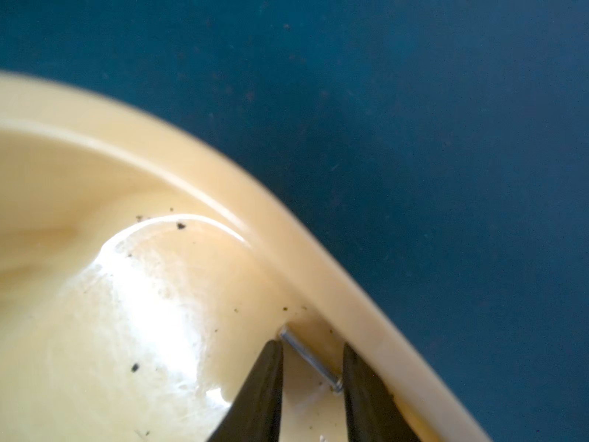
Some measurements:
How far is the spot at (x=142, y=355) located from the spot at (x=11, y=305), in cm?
4.5
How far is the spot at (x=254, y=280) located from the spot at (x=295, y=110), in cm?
6.5
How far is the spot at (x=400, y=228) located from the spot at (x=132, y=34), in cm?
12.6
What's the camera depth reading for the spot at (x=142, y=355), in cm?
9.1
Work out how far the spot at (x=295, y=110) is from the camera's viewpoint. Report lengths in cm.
10.0
